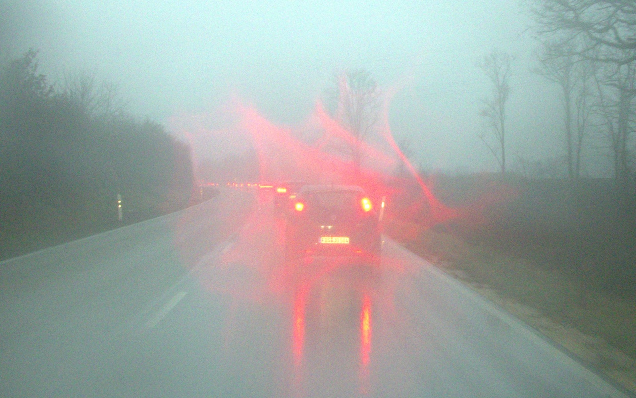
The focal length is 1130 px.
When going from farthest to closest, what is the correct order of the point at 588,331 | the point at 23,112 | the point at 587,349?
the point at 23,112
the point at 588,331
the point at 587,349

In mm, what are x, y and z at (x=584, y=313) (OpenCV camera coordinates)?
(3002, 1312, 12695)

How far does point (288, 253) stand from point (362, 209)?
4.64 ft

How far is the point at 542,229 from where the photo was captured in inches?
1393

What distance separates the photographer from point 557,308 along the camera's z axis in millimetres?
13541

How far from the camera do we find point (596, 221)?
33474mm

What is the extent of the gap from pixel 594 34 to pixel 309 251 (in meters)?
12.9

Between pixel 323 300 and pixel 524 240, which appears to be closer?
pixel 323 300

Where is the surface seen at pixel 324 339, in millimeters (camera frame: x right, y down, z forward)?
(143, 2362, 18662)

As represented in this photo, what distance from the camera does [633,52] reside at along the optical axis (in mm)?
28878

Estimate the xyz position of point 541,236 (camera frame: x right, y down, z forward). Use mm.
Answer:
(7058, 1282, 35451)

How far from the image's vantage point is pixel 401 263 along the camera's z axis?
18465 millimetres

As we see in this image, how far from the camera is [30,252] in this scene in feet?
77.2

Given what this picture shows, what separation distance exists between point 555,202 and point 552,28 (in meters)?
6.20

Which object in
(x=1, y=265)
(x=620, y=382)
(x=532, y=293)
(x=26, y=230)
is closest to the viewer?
(x=620, y=382)

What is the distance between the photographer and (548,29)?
31.0 meters

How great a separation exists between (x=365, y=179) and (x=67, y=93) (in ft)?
114

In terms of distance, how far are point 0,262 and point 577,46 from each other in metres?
17.2

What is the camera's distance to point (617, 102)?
2642 centimetres

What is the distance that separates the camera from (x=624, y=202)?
92.8 ft

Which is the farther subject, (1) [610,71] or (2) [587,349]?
(1) [610,71]

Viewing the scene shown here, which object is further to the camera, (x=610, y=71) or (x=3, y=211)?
(x=3, y=211)

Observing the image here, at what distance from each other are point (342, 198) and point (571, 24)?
14.3m
